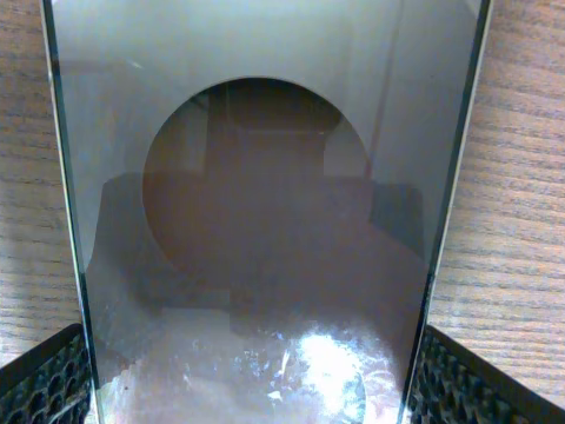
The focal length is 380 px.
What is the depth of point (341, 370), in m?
0.098
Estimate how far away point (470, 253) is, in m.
0.097
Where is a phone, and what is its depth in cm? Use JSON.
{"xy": [263, 116], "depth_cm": 8.0}
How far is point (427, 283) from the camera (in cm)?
9.5
